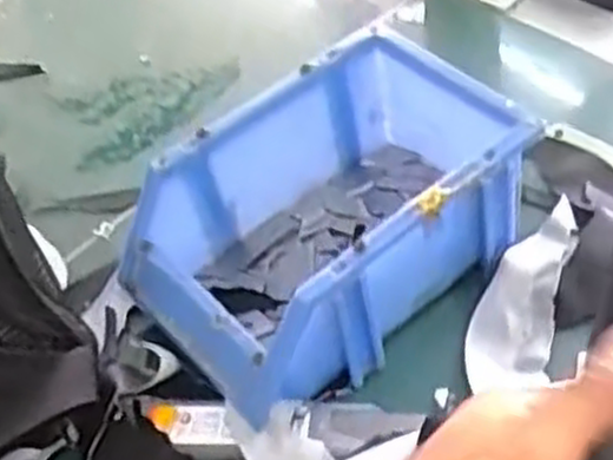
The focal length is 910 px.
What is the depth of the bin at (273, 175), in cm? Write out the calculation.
Edges: (182, 351), (477, 81)
Actual size: about 19.1 cm
Size in the image = sqrt((477 - 182)^2 + (351 - 81)^2) = 400 px
Distance from the camera = focal length * actual size / size in the image = 910 * 19.1 / 400 = 43.5 cm
